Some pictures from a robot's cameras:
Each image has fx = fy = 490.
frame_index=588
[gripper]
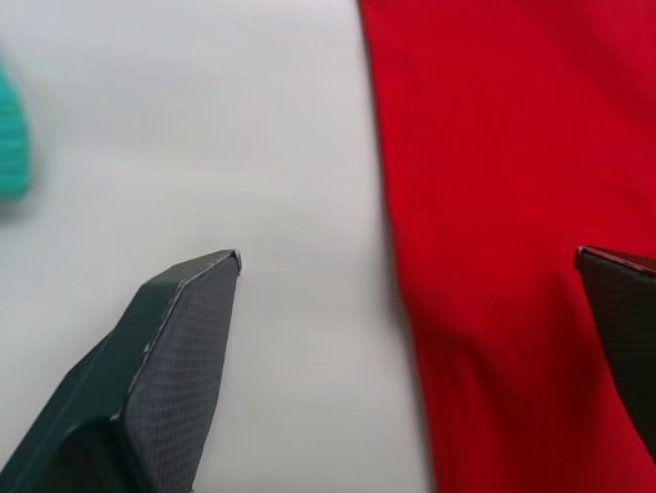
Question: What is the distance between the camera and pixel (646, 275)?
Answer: Approximately 7.3 centimetres.

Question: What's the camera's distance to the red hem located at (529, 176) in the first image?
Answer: Approximately 11.0 centimetres.

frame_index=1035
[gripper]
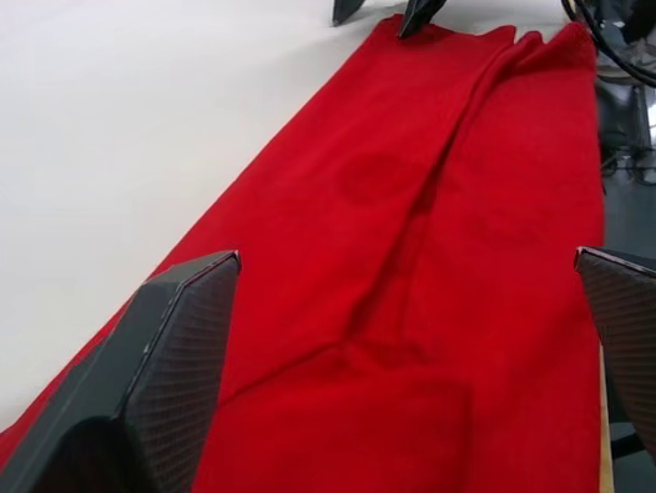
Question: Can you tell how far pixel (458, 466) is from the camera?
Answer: Approximately 13.4 centimetres.

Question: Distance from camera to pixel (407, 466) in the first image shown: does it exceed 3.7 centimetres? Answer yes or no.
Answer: Yes.

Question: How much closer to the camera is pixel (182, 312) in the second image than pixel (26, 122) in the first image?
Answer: 3.2 centimetres.

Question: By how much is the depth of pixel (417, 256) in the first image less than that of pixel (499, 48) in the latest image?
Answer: 20.7 centimetres.

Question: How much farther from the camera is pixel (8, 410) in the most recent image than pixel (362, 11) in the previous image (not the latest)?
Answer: 2.1 centimetres.

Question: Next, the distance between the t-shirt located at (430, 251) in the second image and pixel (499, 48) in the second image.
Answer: Approximately 19.1 centimetres.

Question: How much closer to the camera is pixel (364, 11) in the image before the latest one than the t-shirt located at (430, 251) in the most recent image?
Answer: 6.7 centimetres.

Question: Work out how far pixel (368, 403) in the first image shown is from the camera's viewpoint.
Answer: Approximately 9.2 centimetres.

